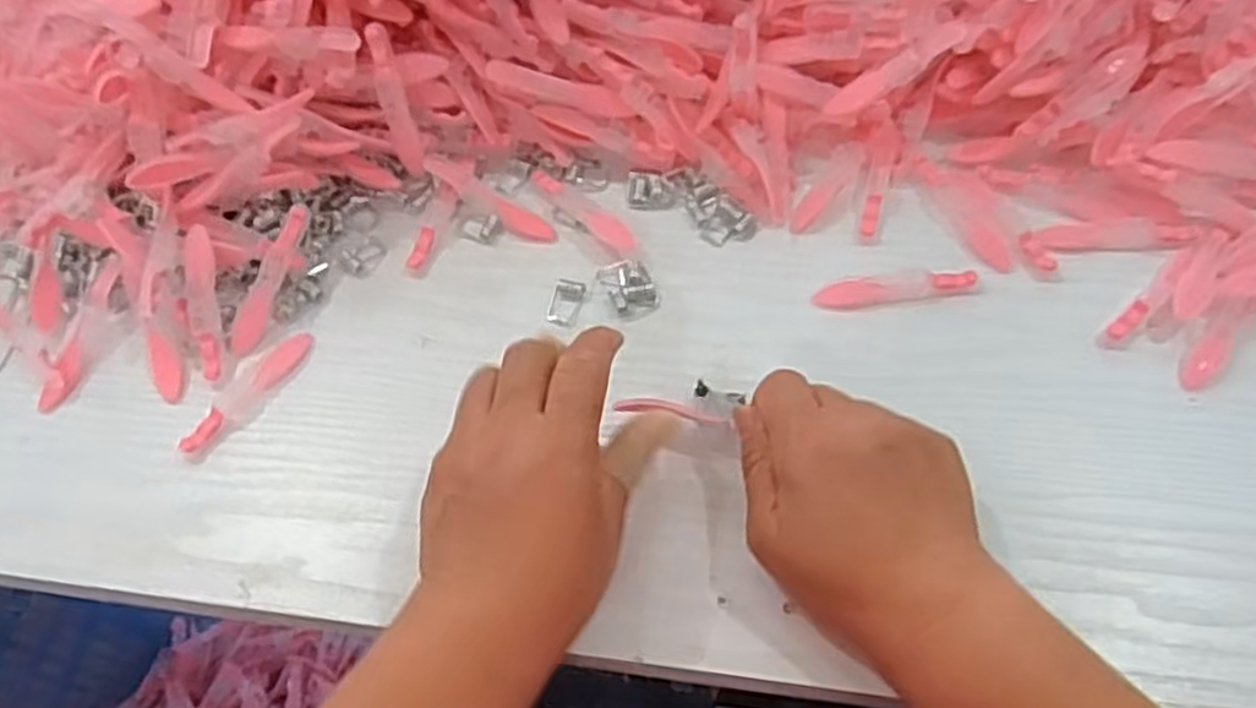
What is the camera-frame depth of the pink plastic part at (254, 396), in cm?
43.5
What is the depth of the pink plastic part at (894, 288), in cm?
44.1
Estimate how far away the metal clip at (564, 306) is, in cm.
45.0
